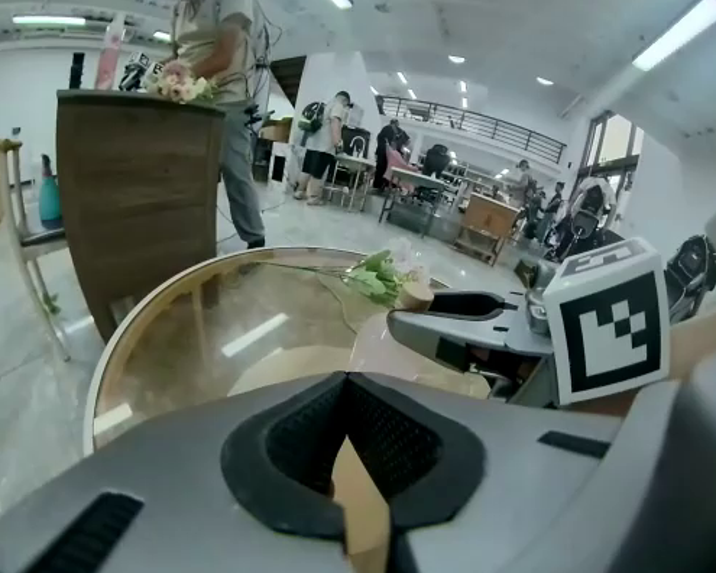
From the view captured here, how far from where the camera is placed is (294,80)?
333.6 cm

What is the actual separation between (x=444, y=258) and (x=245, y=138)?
7.040ft

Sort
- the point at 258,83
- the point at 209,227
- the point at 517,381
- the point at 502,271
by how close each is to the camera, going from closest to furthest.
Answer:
the point at 517,381
the point at 209,227
the point at 258,83
the point at 502,271

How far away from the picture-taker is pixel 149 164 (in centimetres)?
36.4

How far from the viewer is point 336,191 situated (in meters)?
3.281

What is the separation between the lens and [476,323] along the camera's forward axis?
0.140 m

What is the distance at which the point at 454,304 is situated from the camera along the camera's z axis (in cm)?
19.5

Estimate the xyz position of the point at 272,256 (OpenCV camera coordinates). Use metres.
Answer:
(-0.169, -0.057, 0.410)

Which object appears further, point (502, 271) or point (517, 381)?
point (502, 271)

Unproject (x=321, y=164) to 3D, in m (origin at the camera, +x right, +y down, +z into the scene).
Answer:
(-0.487, -1.682, 2.700)

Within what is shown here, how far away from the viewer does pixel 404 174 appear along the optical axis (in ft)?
8.614

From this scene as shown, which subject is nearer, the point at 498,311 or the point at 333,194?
the point at 498,311

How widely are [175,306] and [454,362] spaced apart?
0.339 m

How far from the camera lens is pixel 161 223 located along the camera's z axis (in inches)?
18.62

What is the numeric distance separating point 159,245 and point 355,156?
117.19 inches

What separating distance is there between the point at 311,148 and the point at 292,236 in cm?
160.3

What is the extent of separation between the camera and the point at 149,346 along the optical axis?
0.641 feet

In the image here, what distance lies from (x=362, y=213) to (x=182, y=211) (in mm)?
2865

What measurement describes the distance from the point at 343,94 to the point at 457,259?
2.501 m

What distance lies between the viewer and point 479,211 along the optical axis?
2.412 metres

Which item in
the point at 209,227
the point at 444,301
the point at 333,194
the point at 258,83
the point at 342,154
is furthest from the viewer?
the point at 333,194

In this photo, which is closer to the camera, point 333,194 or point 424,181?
point 424,181

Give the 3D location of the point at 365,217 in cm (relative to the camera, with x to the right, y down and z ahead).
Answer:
(10.8, -96.5, 296.7)
